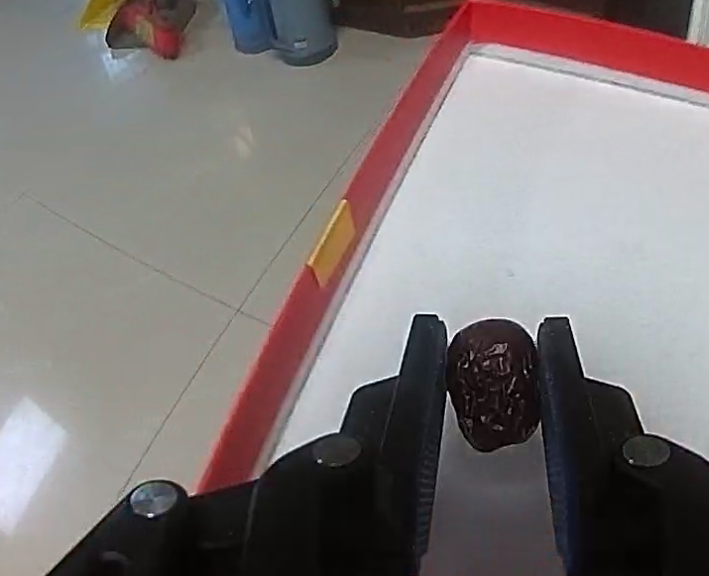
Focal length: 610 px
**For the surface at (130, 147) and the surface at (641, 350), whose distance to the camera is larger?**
the surface at (130, 147)

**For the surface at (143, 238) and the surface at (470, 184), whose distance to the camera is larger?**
the surface at (143, 238)

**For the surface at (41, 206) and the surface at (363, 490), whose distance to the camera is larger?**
the surface at (41, 206)

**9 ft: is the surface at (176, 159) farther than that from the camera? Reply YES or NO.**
NO

